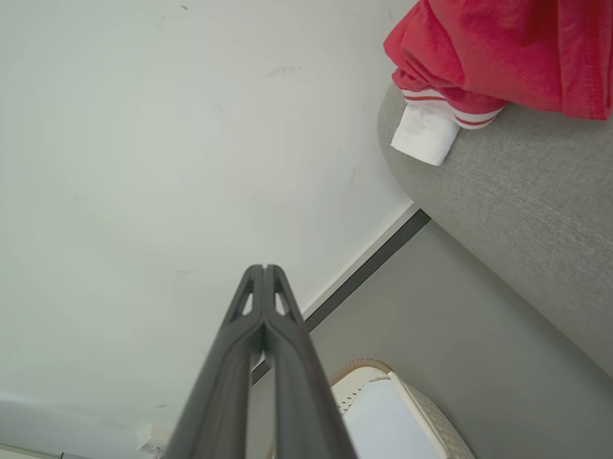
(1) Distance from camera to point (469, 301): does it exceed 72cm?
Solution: No
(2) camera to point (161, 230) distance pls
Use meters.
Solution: 0.584
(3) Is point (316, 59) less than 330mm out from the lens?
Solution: No
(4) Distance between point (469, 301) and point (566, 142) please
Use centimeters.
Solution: 41.2
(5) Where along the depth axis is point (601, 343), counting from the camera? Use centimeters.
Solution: 20.3
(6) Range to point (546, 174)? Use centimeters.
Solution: 20.9
